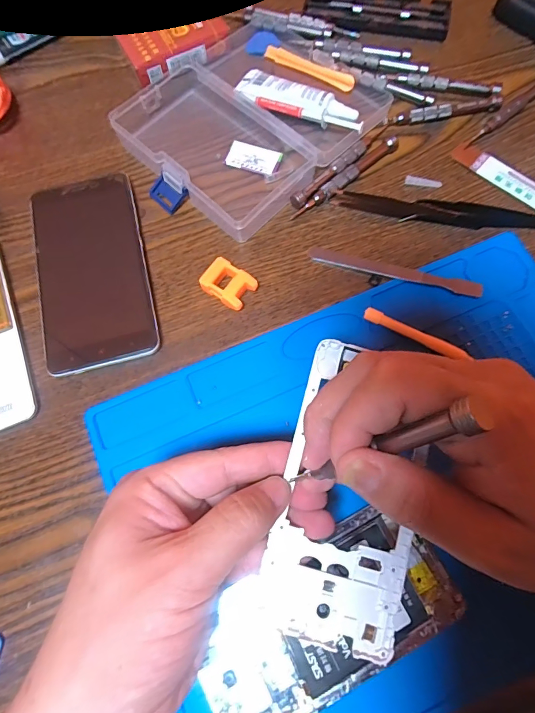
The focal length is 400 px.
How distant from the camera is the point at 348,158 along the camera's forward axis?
30.8 centimetres

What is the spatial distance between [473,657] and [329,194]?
29.8 cm

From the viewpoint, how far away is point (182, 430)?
0.831 ft

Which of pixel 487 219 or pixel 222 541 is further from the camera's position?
pixel 487 219

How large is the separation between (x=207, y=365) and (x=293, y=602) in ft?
0.477

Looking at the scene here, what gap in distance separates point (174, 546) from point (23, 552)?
14.3cm

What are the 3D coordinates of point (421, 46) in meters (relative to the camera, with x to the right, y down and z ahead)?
(0.136, -0.273, 0.354)

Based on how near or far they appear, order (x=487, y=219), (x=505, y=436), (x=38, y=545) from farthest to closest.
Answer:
(x=487, y=219)
(x=38, y=545)
(x=505, y=436)

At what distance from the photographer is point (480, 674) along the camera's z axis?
206 millimetres

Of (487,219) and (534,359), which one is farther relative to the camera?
(487,219)

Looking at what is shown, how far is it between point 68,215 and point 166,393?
156 mm

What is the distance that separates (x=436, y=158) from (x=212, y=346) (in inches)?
9.04

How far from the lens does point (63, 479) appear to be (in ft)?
0.813

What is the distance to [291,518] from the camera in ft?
0.639

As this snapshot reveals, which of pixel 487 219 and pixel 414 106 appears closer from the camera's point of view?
pixel 487 219

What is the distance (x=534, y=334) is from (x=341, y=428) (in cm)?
19.7

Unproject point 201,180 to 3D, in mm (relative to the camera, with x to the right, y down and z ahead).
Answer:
(-51, -135, 307)

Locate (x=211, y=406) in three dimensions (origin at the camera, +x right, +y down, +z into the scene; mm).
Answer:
(-36, 32, 257)

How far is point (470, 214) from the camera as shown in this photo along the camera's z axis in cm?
29.0

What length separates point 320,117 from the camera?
30.7 centimetres

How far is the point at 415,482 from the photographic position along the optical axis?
13.7cm

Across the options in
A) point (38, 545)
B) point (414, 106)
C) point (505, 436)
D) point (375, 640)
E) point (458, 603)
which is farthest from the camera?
point (414, 106)

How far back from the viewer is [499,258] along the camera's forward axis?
11.12 inches
